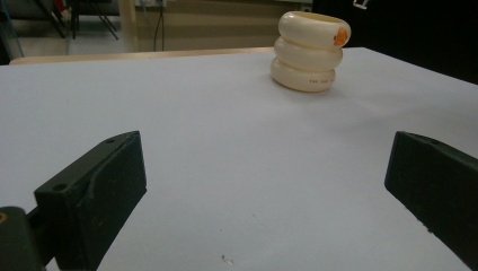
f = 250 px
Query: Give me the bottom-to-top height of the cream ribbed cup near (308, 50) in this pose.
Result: 9.8 centimeters
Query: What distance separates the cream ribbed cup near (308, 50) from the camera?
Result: 33.7 centimeters
